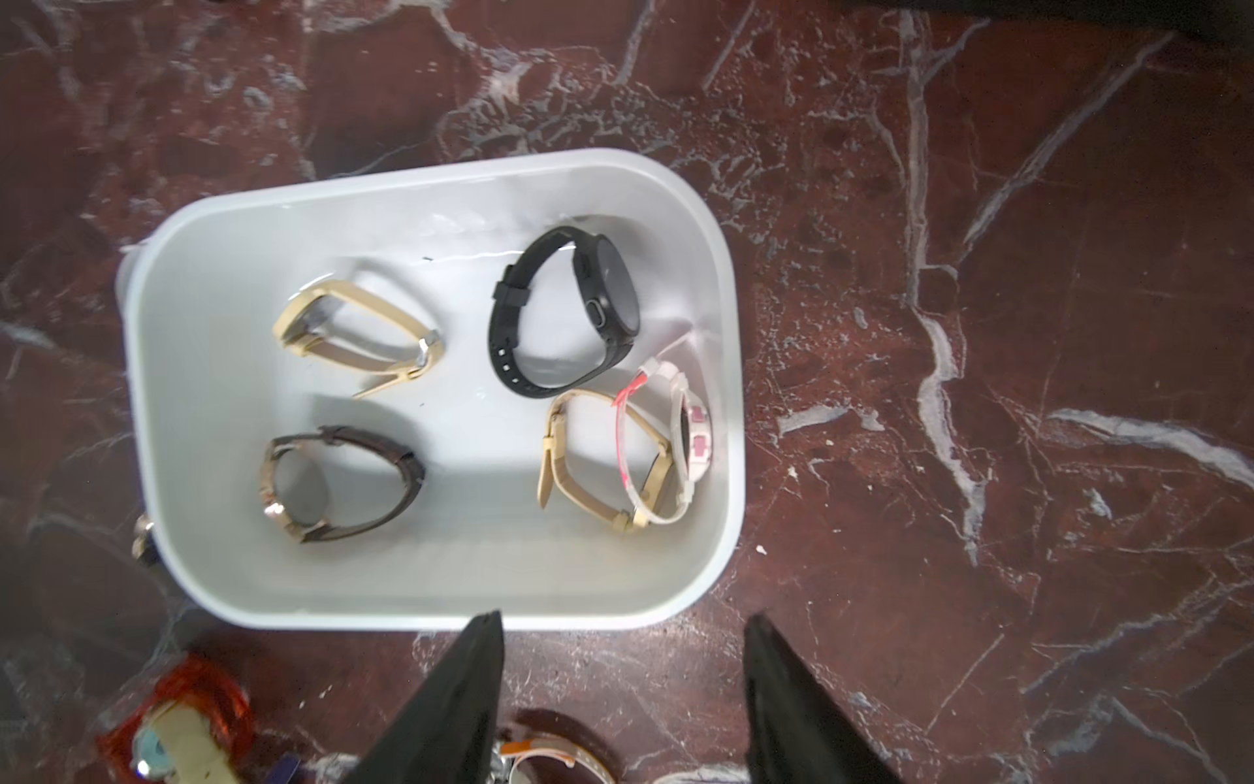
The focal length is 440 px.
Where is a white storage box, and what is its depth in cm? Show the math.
Location: (435, 611)
Endpoints: (133, 417), (742, 381)
Size in the image = √((742 − 133)² + (417 − 381)²) = 610 px
Actual size ≈ 24.7 cm
Depth = focal length × actual size ÷ size in the image = 440 × 24.7 ÷ 610 = 17.8 cm
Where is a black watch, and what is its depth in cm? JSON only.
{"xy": [563, 312], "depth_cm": 22.2}
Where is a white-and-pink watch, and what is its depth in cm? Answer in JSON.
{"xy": [693, 435], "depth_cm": 18.2}
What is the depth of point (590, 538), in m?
0.213
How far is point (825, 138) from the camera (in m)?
0.207
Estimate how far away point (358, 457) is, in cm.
24.1
